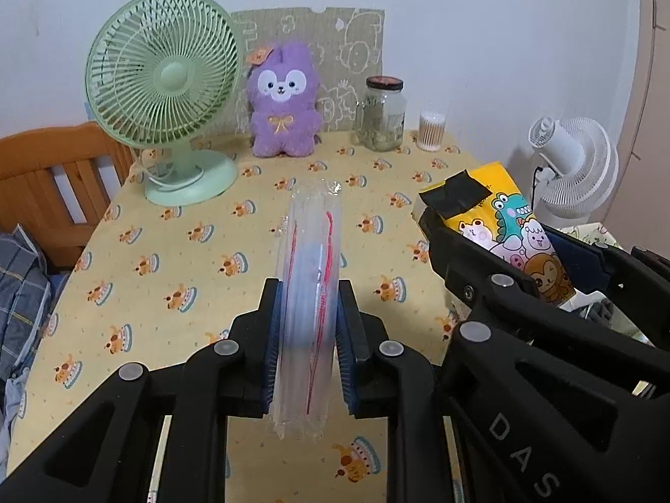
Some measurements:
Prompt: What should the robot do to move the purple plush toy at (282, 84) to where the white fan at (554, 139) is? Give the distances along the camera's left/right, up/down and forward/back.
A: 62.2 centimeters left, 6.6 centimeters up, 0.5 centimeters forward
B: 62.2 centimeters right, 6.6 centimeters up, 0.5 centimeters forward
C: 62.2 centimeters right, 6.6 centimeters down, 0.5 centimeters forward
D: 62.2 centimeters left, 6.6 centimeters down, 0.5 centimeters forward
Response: C

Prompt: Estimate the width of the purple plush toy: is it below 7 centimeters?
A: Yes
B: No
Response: B

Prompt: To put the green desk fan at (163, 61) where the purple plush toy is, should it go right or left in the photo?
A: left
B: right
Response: B

